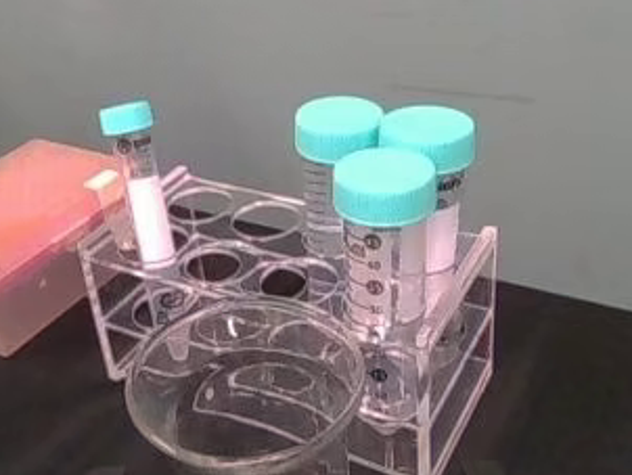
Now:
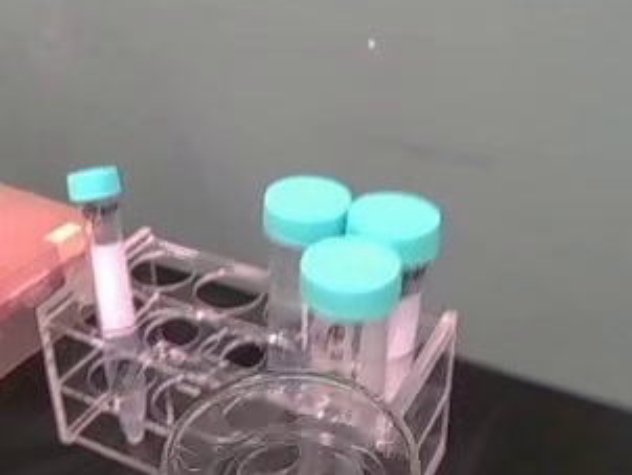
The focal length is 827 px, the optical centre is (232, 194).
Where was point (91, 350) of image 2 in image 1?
[133, 287]
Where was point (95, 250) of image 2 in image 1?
[131, 184]
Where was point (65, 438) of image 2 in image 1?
[114, 375]
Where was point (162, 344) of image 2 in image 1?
[203, 275]
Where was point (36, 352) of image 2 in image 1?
[82, 297]
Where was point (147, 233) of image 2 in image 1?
[183, 171]
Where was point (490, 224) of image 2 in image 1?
[535, 163]
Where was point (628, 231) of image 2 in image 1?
out of view
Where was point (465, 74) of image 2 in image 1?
[501, 9]
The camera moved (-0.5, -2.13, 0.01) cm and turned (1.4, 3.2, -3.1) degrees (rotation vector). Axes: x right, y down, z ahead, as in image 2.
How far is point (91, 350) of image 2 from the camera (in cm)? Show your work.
Match in image 1: (133, 287)
Lens distortion: small
With the camera's turn undone = (133, 287) rotated by (-1.4, -3.2, 3.1) degrees = (80, 302)
Shift in y = 302 − 350 = -48 px
Pixels from centre = 302 − 194 = 108 px
Depth = (focal length × move down − pixels from centre × move ahead) ÷ shift = (827 × (-2.13) − 108 × 0.01) ÷ (-48) = (-1761.51 − 1.08) ÷ (-48) = -1762.59 ÷ (-48) = 36.7 cm
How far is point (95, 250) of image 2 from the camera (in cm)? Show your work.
Match in image 1: (131, 184)
Lens distortion: small
With the camera's turn undone = (131, 184) rotated by (-1.4, -3.2, 3.1) degrees = (84, 197)
Shift in y = 197 − 250 = -53 px
Pixels from centre = 197 − 194 = 3 px
Depth = (focal length × move down − pixels from centre × move ahead) ÷ shift = (827 × (-2.13) − 3 × 0.01) ÷ (-53) = (-1761.51 − 0.03) ÷ (-53) = -1761.54 ÷ (-53) = 33.2 cm
